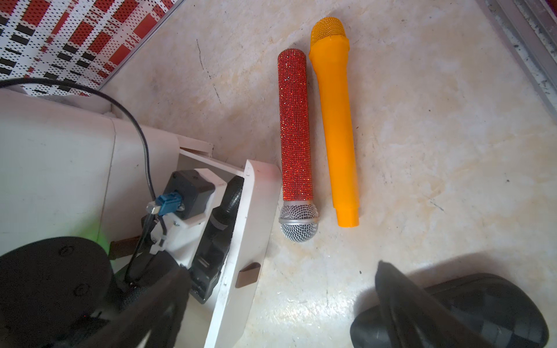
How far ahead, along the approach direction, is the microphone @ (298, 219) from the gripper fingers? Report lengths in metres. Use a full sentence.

Looking down the gripper's axis, the fingertips are behind the microphone @ (298, 219) by 0.118 metres.

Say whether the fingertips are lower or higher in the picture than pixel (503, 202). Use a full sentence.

The fingertips are lower in the picture.

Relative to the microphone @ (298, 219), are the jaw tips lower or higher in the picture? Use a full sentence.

In the picture, the jaw tips appear lower than the microphone @ (298, 219).

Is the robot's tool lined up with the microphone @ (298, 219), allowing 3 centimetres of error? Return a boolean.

false

